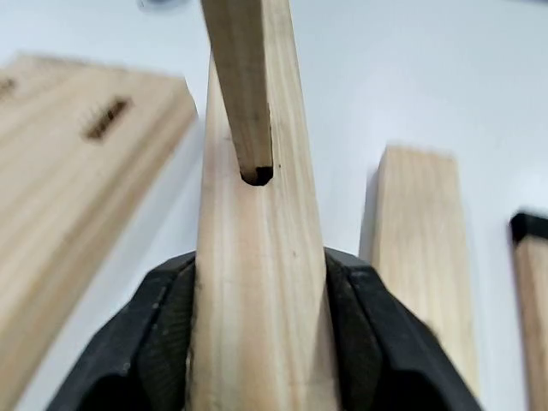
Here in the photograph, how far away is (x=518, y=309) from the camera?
5.03 inches

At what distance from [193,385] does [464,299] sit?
111 millimetres

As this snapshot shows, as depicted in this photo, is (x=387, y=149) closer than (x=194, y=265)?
No

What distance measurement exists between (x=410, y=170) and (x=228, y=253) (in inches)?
4.54

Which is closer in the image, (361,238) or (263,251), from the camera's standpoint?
(263,251)

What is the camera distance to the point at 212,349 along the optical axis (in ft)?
0.243

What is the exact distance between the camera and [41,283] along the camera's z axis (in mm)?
108

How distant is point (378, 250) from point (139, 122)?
0.147 meters

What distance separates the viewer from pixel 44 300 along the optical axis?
0.112 metres

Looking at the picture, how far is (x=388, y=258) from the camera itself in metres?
0.120

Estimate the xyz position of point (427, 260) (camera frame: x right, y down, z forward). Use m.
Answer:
(0.072, 0.016, 0.119)

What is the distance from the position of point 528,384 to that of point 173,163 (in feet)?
0.731

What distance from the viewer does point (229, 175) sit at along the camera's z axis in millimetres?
99

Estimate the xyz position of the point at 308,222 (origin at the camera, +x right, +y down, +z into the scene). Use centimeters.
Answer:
(1.3, -0.1, 9.2)

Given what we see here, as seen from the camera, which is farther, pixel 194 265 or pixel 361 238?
pixel 361 238

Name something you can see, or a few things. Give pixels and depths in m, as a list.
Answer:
- leg [256,240]: 0.088 m

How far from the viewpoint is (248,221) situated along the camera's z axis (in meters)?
0.091

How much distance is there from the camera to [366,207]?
156 millimetres
